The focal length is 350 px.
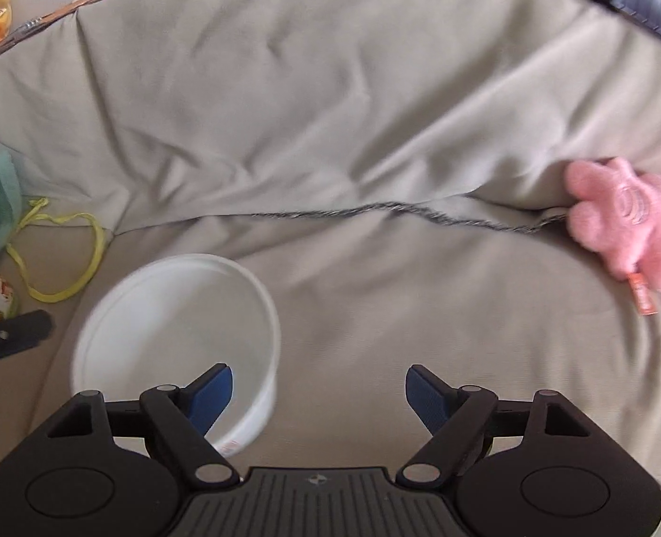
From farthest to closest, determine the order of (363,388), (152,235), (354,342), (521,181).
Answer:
(152,235), (521,181), (354,342), (363,388)

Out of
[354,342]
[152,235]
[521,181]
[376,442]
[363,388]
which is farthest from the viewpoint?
[152,235]

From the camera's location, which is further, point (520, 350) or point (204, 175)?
point (204, 175)

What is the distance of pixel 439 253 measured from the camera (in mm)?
332

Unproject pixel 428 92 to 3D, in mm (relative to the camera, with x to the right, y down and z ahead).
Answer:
(95, -171, 303)

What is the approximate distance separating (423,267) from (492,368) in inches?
4.44

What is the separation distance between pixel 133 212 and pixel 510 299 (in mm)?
466

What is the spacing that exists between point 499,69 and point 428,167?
131 millimetres

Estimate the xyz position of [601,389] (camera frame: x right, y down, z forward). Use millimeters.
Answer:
(242, 103, 231)

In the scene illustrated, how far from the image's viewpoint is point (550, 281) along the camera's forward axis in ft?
1.01

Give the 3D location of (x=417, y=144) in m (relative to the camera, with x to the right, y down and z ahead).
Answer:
(0.088, -0.126, 0.336)

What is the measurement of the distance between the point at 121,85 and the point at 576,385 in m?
0.55

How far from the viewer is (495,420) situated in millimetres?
80

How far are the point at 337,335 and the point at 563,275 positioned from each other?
247 millimetres

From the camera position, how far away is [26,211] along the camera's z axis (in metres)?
0.41

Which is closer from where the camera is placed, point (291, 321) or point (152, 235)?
point (291, 321)

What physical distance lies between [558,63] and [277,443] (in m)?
0.42

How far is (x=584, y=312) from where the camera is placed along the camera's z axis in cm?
28.3

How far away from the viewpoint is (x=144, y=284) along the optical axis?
0.23 metres

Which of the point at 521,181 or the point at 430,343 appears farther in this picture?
the point at 521,181

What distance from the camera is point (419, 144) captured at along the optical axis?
0.34m

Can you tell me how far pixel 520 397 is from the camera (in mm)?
236

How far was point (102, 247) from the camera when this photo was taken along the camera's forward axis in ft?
1.26
